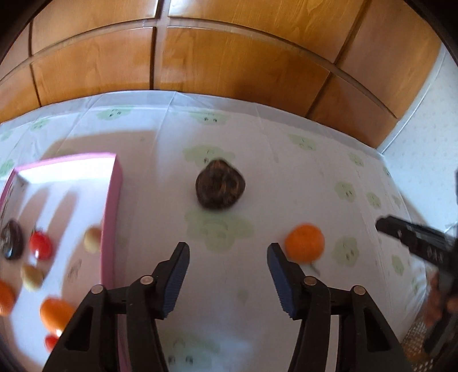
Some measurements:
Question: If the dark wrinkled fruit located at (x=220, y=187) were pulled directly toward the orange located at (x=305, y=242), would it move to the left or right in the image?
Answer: Right

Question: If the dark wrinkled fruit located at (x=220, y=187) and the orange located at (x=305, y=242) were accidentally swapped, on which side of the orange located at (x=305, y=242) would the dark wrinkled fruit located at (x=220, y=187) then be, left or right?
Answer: Right

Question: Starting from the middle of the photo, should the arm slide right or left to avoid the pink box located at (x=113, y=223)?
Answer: Right

